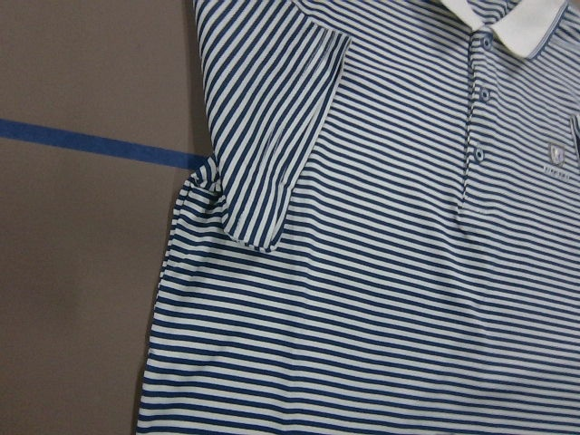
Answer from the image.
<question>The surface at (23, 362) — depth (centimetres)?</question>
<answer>21.4 cm.</answer>
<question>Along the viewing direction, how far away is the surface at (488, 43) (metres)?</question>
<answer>0.361 m.</answer>
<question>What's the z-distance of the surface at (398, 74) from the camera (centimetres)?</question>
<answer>32.4 cm.</answer>
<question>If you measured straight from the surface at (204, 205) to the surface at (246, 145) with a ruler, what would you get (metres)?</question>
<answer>0.045 m.</answer>
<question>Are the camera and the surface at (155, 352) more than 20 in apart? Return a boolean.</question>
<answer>False</answer>
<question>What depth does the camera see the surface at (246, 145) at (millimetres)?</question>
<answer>259 mm.</answer>
